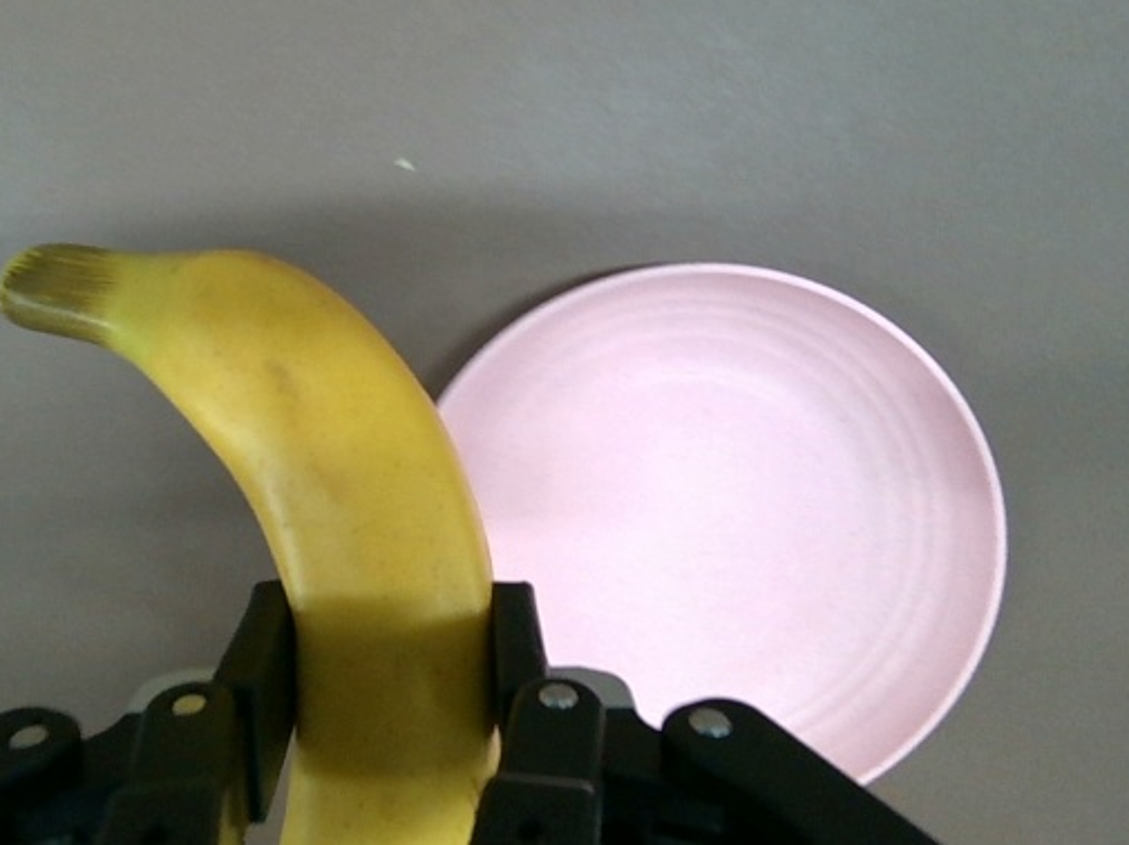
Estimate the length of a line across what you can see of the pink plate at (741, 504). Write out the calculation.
Physical size ≈ 19.3 cm
Opposite edges: (486, 347), (982, 651)
Size in pixels = √((982 - 486)² + (651 - 347)²) = 582 px
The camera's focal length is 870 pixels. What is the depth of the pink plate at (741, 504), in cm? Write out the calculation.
Distance from the camera = focal length × physical size / size in pixels = 870 × 19.3 / 582 = 28.9 cm
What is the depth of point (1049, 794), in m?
0.314
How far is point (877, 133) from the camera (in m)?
0.284
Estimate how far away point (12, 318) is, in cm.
17.4
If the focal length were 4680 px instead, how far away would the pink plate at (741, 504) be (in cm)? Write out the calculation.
Distance from the camera = focal length × physical size / size in pixels = 4680 × 19.3 / 582 = 155.2 cm
